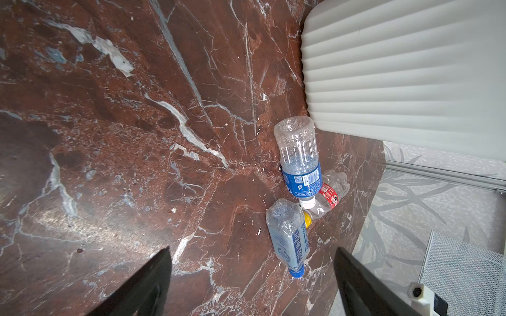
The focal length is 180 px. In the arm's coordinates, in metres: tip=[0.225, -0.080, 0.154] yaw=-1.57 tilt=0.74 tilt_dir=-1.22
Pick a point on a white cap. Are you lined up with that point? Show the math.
White cap: pixel (307, 203)
Where the gripper would land if lowered straight down: (165, 181)
Offset right in the picture ≈ 0.228 m
Offset up in the picture ≈ -0.082 m
Picture right, in the arm's axes = (cos(yaw), sin(yaw)) = (cos(-1.57), sin(-1.57)) = (0.001, -1.000)
Picture up, in the arm's axes = (-sin(yaw), cos(yaw)) = (1.000, 0.001)
Move = offset right × picture right + offset up × picture up = 0.228 × (0.001, -1.000) + (-0.082) × (1.000, 0.001) = (-0.082, -0.228) m
Goal = tip + move = (0.225, -0.080) + (-0.082, -0.228) = (0.143, -0.308) m
Length of the move = √((-0.082)² + (-0.228)²) = 0.242 m
Lined up (within 0.02 m)? 0.242 ≥ 0.02, so no
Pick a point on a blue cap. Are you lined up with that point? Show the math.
Blue cap: pixel (297, 273)
Where the gripper would land if lowered straight down: (165, 181)
Offset right in the picture ≈ 0.214 m
Offset up in the picture ≈ -0.221 m
Picture right, in the arm's axes = (cos(yaw), sin(yaw)) = (cos(-1.57), sin(-1.57)) = (0.001, -1.000)
Picture up, in the arm's axes = (-sin(yaw), cos(yaw)) = (1.000, 0.001)
Move = offset right × picture right + offset up × picture up = 0.214 × (0.001, -1.000) + (-0.221) × (1.000, 0.001) = (-0.221, -0.214) m
Goal = tip + move = (0.225, -0.080) + (-0.221, -0.214) = (0.004, -0.294) m
Length of the move = √((-0.221)² + (-0.214)²) = 0.308 m
Lined up (within 0.02 m)? 0.308 ≥ 0.02, so no
